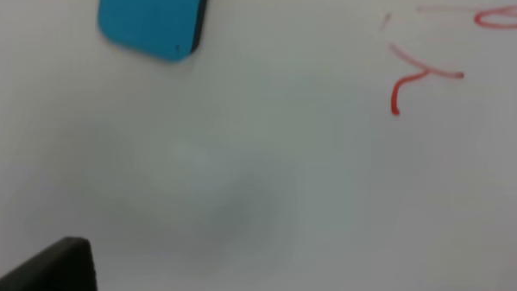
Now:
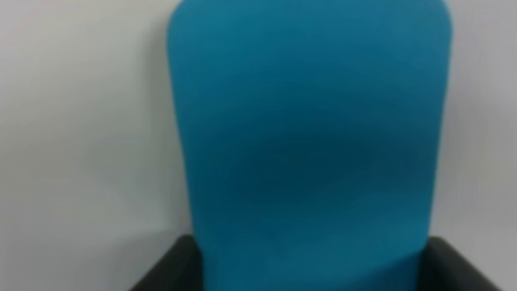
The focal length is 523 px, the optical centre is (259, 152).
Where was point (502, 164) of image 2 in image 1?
out of view
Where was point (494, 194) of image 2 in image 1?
out of view
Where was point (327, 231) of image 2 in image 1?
out of view
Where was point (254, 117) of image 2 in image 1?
out of view
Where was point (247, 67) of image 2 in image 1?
out of view
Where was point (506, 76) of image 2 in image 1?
out of view
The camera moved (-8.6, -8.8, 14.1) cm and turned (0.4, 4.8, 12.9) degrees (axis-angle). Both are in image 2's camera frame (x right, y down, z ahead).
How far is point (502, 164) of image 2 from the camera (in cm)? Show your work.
Same point in image 1: out of view, so can't triangulate
Depth by eye ~ 11.5 cm
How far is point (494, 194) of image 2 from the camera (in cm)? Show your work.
Same point in image 1: out of view, so can't triangulate
Depth by eye ~ 11.7 cm
